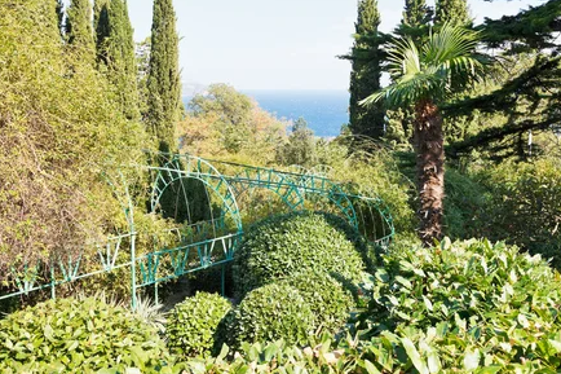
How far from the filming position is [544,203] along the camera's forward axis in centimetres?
872

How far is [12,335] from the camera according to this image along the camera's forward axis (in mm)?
2859

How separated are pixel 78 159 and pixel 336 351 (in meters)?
4.04

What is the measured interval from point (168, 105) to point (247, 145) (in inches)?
362

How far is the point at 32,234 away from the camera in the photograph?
449 cm

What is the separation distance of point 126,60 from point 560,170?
10.0 meters

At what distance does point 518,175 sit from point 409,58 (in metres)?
5.87

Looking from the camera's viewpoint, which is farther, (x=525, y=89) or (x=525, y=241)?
(x=525, y=241)

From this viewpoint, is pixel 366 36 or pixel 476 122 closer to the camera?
pixel 366 36

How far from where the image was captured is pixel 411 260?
293 cm

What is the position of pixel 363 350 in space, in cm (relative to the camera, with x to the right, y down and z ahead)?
(31, 60, 177)

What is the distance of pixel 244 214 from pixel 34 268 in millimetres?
5488

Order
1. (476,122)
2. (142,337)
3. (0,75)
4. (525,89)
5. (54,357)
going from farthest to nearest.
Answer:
(476,122) → (525,89) → (0,75) → (142,337) → (54,357)

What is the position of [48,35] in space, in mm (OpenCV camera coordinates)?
(-2421, -1574, 5071)

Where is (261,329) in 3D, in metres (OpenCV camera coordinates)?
(-0.18, 1.36, 4.59)

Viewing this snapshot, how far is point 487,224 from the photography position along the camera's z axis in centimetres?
911

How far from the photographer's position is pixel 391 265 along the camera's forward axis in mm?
2956

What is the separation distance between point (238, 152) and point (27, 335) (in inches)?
706

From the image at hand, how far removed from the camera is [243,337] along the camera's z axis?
4739 mm

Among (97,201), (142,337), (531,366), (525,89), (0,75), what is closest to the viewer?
(531,366)

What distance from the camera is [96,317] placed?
3.18 metres

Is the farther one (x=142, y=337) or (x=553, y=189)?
(x=553, y=189)

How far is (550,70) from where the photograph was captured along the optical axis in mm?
6691
